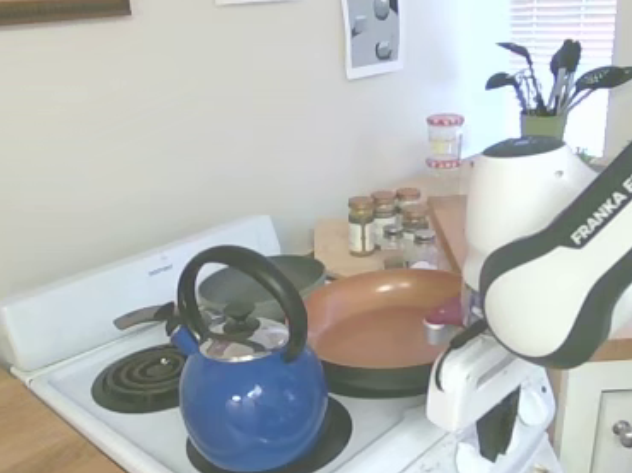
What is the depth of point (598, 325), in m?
0.441
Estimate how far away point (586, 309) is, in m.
0.436
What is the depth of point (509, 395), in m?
0.680
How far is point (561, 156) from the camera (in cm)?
53.4
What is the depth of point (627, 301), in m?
0.465
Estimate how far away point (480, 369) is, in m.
0.605
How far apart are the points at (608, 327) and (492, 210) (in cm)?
14.6
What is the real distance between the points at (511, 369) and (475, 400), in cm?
5.7
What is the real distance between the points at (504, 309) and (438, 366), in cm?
13.0
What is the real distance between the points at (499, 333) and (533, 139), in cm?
18.3
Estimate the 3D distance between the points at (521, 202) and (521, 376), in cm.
20.7
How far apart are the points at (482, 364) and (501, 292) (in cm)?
14.9
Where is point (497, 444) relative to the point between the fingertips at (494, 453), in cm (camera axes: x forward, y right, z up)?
-2.7, -0.4, 1.6
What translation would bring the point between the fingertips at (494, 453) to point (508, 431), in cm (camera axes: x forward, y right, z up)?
-2.0, 0.9, 2.9
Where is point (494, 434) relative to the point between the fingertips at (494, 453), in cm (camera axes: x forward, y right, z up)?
-3.4, -0.9, 2.9
